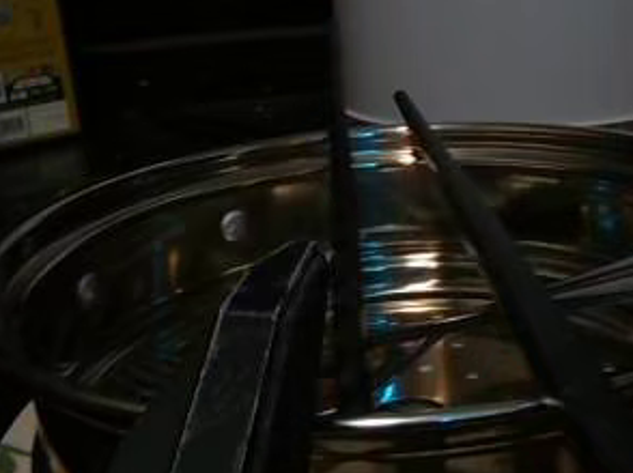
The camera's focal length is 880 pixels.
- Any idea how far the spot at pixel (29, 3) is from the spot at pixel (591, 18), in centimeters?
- 34.8 cm
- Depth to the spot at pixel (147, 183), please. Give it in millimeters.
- 237 mm
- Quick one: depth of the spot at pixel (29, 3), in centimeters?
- 56.3 cm
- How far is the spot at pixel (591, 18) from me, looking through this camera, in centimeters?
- 42.9 cm
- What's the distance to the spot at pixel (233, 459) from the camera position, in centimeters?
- 7.4 cm
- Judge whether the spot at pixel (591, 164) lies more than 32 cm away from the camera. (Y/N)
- N
